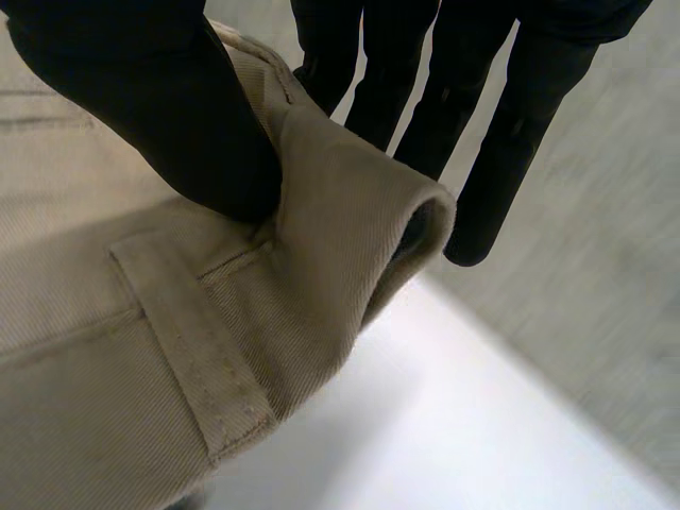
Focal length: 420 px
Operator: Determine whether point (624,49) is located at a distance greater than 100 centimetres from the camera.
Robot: No.
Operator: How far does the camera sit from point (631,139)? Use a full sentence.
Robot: By my estimate, point (631,139) is 40.1 centimetres from the camera.
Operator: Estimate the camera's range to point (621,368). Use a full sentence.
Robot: Looking through the camera, point (621,368) is about 41.8 centimetres away.
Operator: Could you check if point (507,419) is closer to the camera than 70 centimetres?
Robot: Yes.
